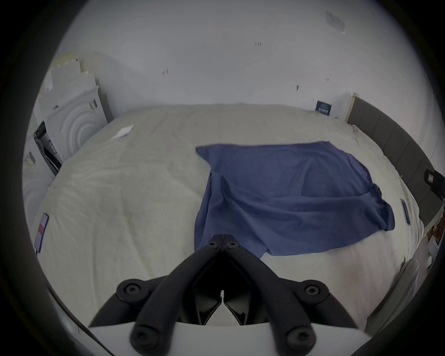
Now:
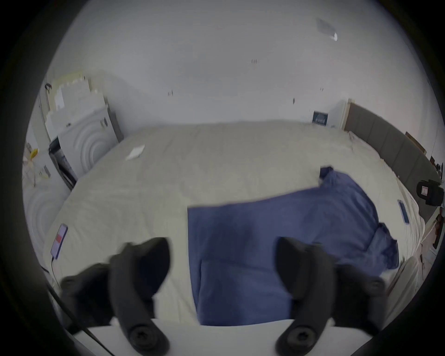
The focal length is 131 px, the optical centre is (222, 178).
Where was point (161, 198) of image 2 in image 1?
[144, 180]
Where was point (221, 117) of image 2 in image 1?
[218, 98]
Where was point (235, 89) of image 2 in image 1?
[235, 69]
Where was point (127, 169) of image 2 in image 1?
[112, 149]
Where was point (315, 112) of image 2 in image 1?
[318, 102]
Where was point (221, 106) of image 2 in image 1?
[220, 86]
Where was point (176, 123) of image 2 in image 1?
[170, 103]
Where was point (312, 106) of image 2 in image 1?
[315, 95]
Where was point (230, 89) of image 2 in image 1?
[229, 69]
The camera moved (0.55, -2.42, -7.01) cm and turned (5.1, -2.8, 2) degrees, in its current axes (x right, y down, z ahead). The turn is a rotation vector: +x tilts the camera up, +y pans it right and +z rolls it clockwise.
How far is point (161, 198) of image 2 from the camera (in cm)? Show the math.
Same point in image 1: (144, 180)
Lens distortion: too large to triangulate
Depth by eye ≈ 37.9 cm
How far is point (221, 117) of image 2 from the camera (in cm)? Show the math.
Same point in image 1: (218, 98)
Lens distortion: too large to triangulate
Depth by eye ≈ 97.0 cm
